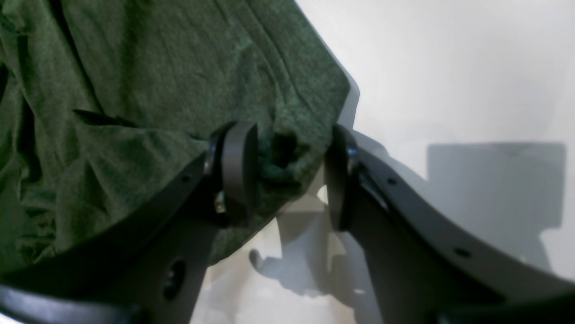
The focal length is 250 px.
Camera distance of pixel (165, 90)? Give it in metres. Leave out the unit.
0.135

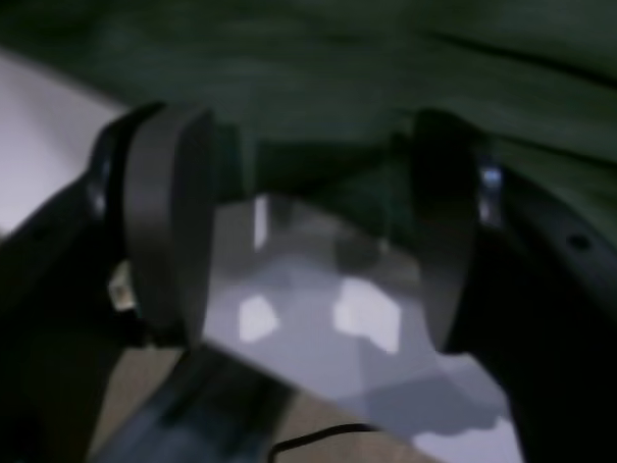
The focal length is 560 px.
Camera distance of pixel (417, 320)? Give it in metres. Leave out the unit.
0.178

